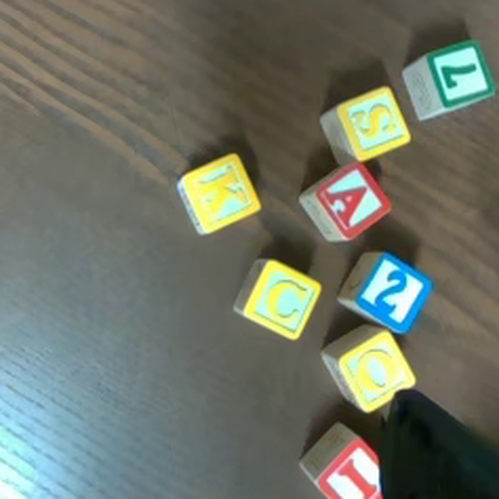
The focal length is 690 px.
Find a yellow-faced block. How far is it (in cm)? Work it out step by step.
Location: (217, 194)
Opposite edges: (188, 208), (249, 180)
Size in pixels = sqrt((249 - 188)**2 + (208 - 180)**2) = 67 px
True size ~ 3.3 cm
Distance from the camera = focal length * true size / size in pixels = 690 * 3.3 / 67 = 34.0 cm
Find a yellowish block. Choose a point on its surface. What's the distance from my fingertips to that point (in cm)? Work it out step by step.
Where the fingertips would meet: pixel (166, 430), depth ~ 9.5 cm
Yellowish block: pixel (363, 356), depth ~ 32.7 cm
Ahead = object depth - fingertip depth = 32.7 - 9.5 = 23.2 cm
Right of the fingertips ~ 9.2 cm
Down from the fingertips ~ 4.7 cm
Distance = sqrt(ahead**2 + right**2 + down**2) = sqrt(23.2**2 + 9.2**2 + 4.7**2) = 25.4 cm
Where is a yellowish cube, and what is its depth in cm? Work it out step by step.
Location: (367, 131)
Opposite edges: (353, 100), (376, 154)
Size in pixels = sqrt((376 - 353)**2 + (154 - 100)**2) = 59 px
True size ~ 2.9 cm
Distance from the camera = focal length * true size / size in pixels = 690 * 2.9 / 59 = 33.9 cm
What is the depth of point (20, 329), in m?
0.345
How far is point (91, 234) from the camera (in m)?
0.352
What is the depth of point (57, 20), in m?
0.361
